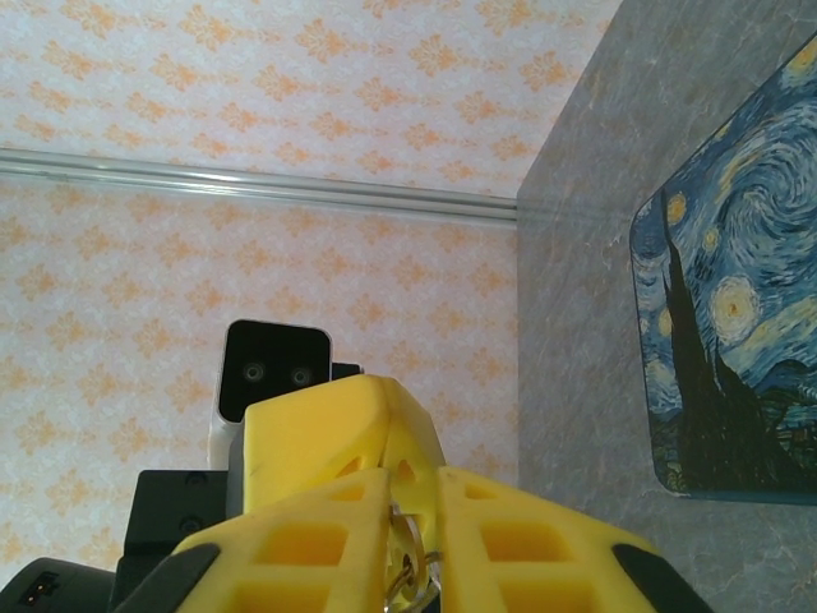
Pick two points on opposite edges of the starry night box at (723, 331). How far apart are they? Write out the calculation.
Real span ≈ 13.0 cm
Opposite edges: (723, 125), (723, 497)
Apparent span = 497 - 125 = 372 px
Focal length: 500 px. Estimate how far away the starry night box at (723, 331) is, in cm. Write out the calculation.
Depth = focal length · real span / apparent span = 500 · 13.0 / 372 = 17.5 cm
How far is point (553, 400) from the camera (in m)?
0.539
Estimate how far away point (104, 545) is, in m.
0.645
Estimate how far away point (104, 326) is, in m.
0.731
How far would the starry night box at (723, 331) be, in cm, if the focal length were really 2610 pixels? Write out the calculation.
Depth = focal length · real span / apparent span = 2610 · 13.0 / 372 = 91.2 cm
